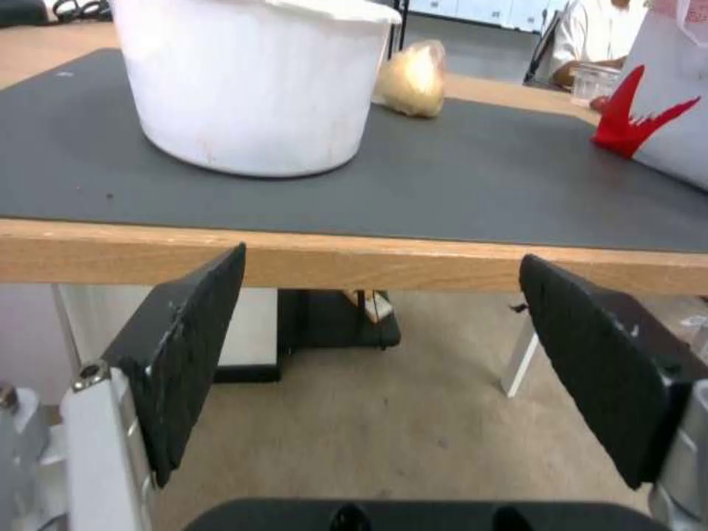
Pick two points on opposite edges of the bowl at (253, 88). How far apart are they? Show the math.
Real size ≈ 18.7 cm
Edge pixels: (131, 88), (374, 88)
Size in the image = 374 − 131 = 243 px
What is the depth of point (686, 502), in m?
0.072
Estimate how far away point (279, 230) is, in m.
0.236
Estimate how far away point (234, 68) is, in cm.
22.8
